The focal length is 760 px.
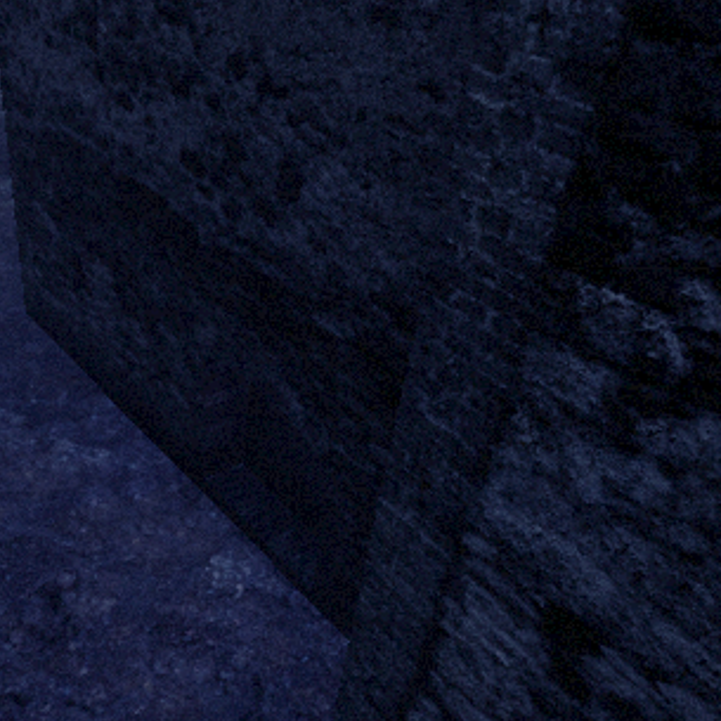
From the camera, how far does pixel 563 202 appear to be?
2178mm

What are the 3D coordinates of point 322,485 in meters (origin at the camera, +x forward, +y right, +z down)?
(5.66, -0.29, 0.94)

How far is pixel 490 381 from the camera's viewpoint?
2.57 meters

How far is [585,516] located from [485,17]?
1.54 m

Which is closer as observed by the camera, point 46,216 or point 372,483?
point 372,483

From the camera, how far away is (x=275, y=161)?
169 inches

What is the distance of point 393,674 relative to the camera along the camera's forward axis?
349cm

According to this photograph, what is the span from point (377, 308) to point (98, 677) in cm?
302

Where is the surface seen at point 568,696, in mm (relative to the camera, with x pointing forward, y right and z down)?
(2674, 735, 1192)

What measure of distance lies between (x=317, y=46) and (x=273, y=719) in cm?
397

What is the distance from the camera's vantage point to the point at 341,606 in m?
5.26

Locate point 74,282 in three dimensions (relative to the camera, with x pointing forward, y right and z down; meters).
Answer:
(7.03, -2.68, -0.72)

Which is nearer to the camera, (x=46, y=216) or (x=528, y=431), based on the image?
(x=528, y=431)

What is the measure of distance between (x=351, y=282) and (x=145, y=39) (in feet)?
7.42

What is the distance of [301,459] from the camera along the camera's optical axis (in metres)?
5.78

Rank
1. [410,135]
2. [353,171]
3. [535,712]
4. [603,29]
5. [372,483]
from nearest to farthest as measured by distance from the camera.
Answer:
[603,29] → [535,712] → [410,135] → [353,171] → [372,483]

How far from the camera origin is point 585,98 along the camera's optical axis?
2048 millimetres

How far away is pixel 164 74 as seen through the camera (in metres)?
4.86

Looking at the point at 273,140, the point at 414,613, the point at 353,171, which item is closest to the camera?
the point at 414,613

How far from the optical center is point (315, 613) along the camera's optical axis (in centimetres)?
549

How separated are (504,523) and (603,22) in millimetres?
1623

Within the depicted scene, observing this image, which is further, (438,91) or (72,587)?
(72,587)

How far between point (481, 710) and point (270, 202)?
2.91 meters
